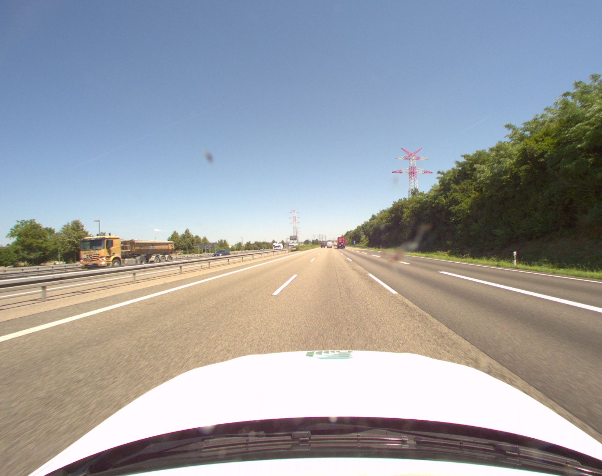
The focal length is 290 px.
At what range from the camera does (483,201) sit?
26.9m

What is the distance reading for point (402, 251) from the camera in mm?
44463

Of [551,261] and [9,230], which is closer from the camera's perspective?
[551,261]

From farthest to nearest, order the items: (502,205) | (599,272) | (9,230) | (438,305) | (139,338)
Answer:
(9,230)
(502,205)
(599,272)
(438,305)
(139,338)

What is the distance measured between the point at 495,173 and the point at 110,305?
26688 mm

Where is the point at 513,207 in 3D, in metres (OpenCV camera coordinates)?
(17.51, -2.47, 22.11)

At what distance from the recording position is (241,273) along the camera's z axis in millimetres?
16601

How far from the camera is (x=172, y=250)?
3904cm

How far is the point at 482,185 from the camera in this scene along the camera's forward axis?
2730 centimetres

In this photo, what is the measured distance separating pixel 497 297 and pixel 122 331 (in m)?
8.82

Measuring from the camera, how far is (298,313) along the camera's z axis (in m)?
6.57

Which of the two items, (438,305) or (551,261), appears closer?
(438,305)

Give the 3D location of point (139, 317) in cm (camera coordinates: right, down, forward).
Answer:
(-349, 173, 663)

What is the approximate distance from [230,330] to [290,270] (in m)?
12.7

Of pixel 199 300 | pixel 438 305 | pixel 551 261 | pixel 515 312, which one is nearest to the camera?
pixel 515 312

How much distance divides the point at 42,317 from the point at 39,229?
52053mm

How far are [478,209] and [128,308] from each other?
30.8 metres

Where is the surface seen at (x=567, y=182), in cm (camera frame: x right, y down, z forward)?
(1673, -340, 1660)

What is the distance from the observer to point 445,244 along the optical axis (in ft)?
112

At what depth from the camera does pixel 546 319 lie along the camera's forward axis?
5.16 metres

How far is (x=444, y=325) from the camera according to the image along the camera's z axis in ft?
16.8

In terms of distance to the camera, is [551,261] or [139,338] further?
[551,261]

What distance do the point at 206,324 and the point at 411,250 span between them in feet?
138
